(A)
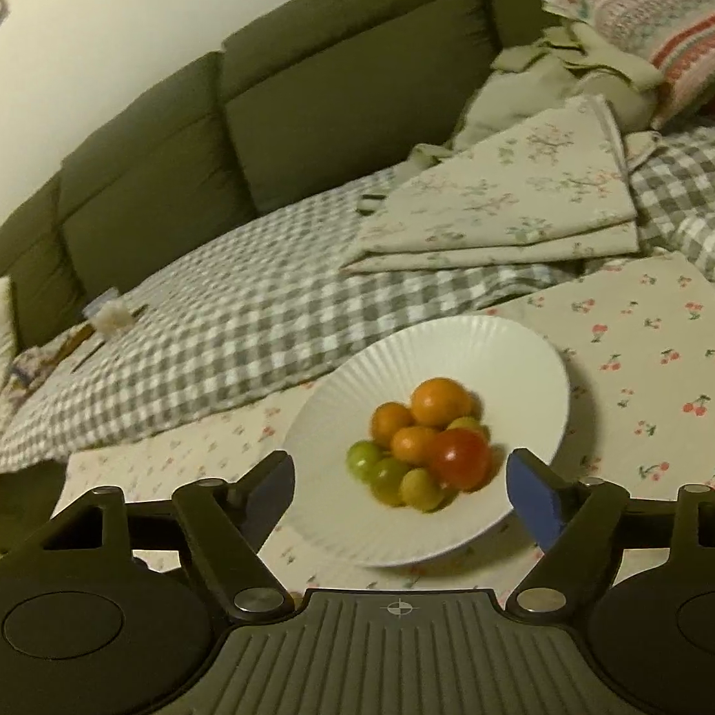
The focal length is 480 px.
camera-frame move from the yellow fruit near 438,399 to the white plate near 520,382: 6 cm right, 1 cm up and 1 cm back
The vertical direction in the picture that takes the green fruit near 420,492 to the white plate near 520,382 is up.
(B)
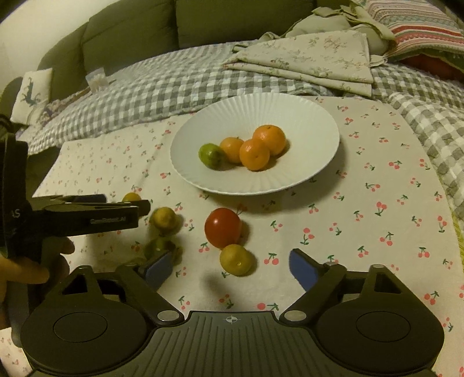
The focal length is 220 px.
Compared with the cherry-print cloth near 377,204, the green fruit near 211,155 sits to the left in the photo.
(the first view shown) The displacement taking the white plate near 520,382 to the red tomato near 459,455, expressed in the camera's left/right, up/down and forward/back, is 5 cm left, 4 cm down and 5 cm back.
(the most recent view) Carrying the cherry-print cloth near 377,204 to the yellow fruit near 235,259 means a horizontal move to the left in the frame.
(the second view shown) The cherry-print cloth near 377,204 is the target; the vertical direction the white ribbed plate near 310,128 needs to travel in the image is down.
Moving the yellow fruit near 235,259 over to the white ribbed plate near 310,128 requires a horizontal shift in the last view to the right.
